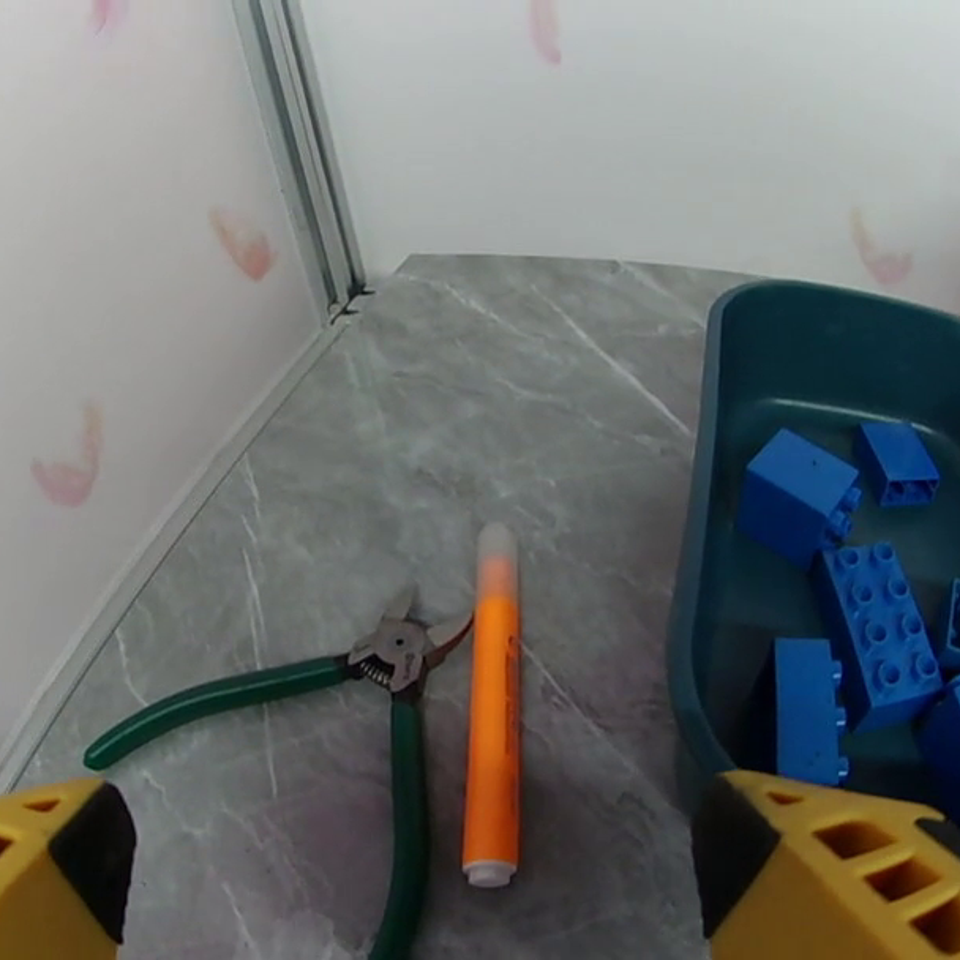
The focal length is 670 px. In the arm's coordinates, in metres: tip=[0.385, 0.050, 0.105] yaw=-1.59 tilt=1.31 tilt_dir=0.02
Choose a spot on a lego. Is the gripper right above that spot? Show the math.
Lego: pixel (870, 615)
Spot straight below the gripper: (481, 923)
Gap right in the picture ≈ 0.139 m
Gap up in the picture ≈ 0.069 m
Picture right, in the arm's axes = (cos(yaw), sin(yaw)) = (cos(-1.59), sin(-1.59)) = (-0.019, -1.000)
Picture up, in the arm's axes = (-sin(yaw), cos(yaw)) = (1.000, -0.019)
Move = gap right * picture right + gap up * picture up = 0.139 * (-0.019, -1.000) + 0.069 * (1.000, -0.019) = (0.066, -0.140) m
Target = tip + move = (0.385, 0.050) + (0.066, -0.140) = (0.451, -0.090) m
Distance to move = sqrt(0.066^2 + (-0.140)^2) = 0.155 m
Lined up (within 0.02 m)? 0.155 >= 0.02, so no
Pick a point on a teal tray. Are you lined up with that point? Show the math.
Teal tray: pixel (804, 357)
Spot straight below the gripper: (481, 923)
Gap right in the picture ≈ 0.171 m
Gap up in the picture ≈ 0.201 m
Picture right, in the arm's axes = (cos(yaw), sin(yaw)) = (cos(-1.59), sin(-1.59)) = (-0.019, -1.000)
Picture up, in the arm's axes = (-sin(yaw), cos(yaw)) = (1.000, -0.019)
Move = gap right * picture right + gap up * picture up = 0.171 * (-0.019, -1.000) + 0.201 * (1.000, -0.019) = (0.198, -0.175) m
Target = tip + move = (0.385, 0.050) + (0.198, -0.175) = (0.583, -0.125) m
Distance to move = sqrt(0.198^2 + (-0.175)^2) = 0.264 m
Lined up (within 0.02 m)? 0.264 >= 0.02, so no
